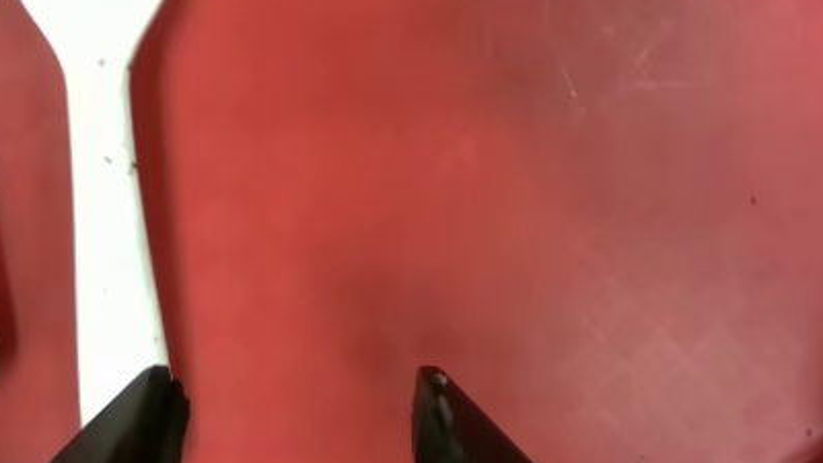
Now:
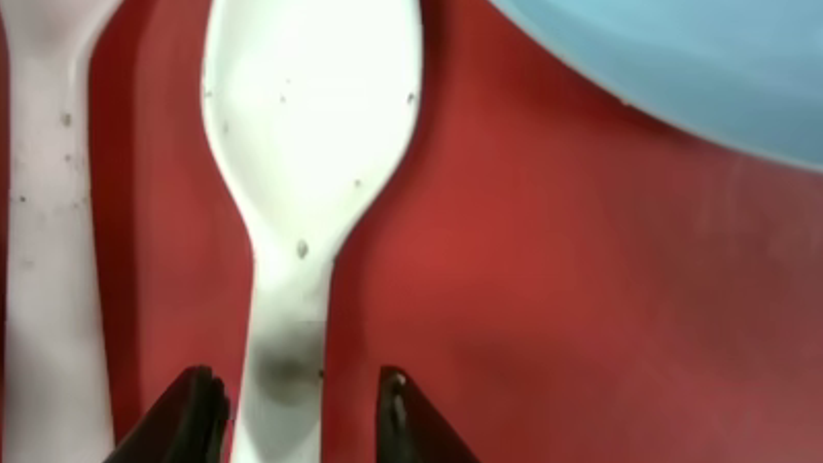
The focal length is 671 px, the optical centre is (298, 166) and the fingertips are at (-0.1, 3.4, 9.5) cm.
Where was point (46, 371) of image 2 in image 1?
out of view
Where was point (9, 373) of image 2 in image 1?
out of view
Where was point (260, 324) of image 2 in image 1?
[78, 127]
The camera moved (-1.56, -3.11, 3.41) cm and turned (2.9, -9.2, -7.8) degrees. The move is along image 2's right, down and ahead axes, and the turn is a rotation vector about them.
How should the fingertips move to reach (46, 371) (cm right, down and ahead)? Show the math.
Same point in image 1: out of view, so can't triangulate
Estimated depth ≈ 11.7 cm
Right of the camera = (x - centre x) · depth / focal length = (46 - 298) · 11.7 / 671 = -4.4 cm
Down from the camera = (y - centre y) · depth / focal length = (371 - 166) · 11.7 / 671 = 3.6 cm
Offset = (right, down, depth) - fingertips = (-4.4, 3.6, 11.7) - (-0.1, 3.4, 9.5) = (-4.3, 0.2, 2.2) cm
If I closed now, would that point be between the fingertips? no
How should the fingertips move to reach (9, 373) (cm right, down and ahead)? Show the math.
Same point in image 1: out of view, so can't triangulate
Estimated depth ≈ 11.8 cm
Right of the camera = (x - centre x) · depth / focal length = (9 - 298) · 11.8 / 671 = -5.1 cm
Down from the camera = (y - centre y) · depth / focal length = (373 - 166) · 11.8 / 671 = 3.6 cm
Offset = (right, down, depth) - fingertips = (-5.1, 3.6, 11.8) - (-0.1, 3.4, 9.5) = (-5.0, 0.2, 2.3) cm
If I closed now, would that point be between the fingertips? no
